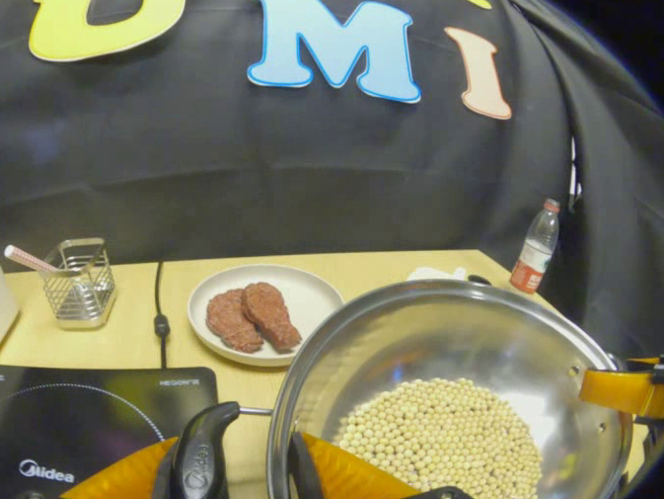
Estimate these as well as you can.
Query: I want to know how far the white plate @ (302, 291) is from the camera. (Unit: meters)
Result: 0.489 m
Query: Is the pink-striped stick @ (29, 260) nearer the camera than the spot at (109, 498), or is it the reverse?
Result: the spot at (109, 498)
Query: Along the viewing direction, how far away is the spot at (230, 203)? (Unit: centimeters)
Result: 59.4 cm
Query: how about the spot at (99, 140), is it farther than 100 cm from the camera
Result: no
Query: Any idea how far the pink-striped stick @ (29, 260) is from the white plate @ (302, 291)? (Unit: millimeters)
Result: 398 mm
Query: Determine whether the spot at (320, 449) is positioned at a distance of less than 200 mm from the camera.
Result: yes
